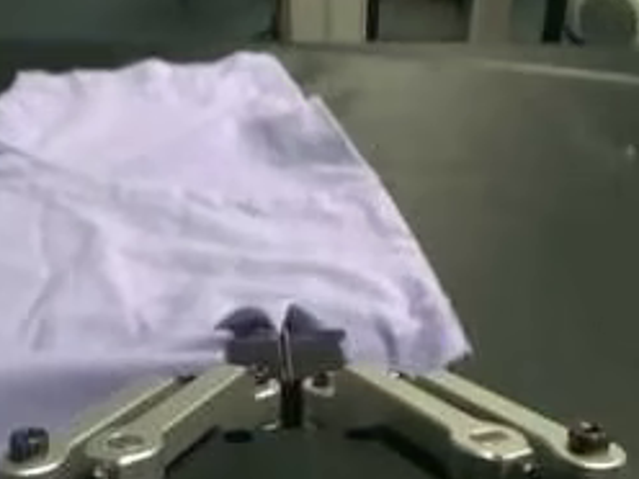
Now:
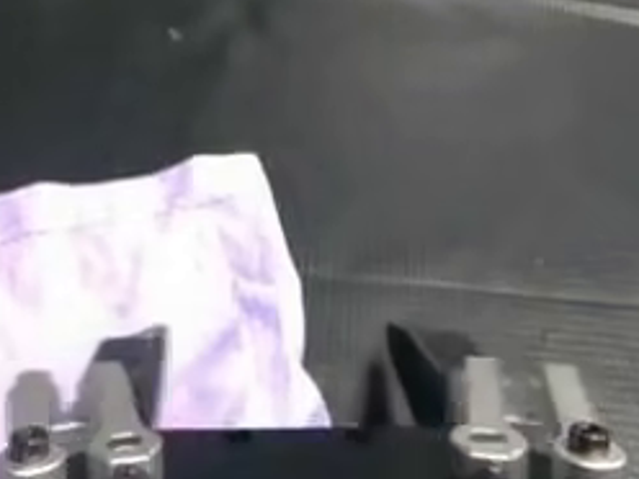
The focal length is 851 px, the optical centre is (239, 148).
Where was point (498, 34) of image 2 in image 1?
[316, 63]
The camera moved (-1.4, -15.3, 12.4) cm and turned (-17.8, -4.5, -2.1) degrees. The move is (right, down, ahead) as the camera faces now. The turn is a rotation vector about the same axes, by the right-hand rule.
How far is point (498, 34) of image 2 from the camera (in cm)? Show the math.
In image 1: (316, 63)
Lens distortion: small
Without the rotation = (316, 63) rotated by (17.8, 4.5, 2.1) degrees = (403, -220)
Shift in y = -220 - 34 = -254 px
Pixels from centre = -220 - 148 = -368 px
Depth = (focal length × move down - pixels from centre × move ahead) / shift = (851 × (-15.3) - (-368) × 12.4) / (-254) = (-13020.3 - (-4563.2)) / (-254) = -8457.1 / (-254) = 33.3 cm
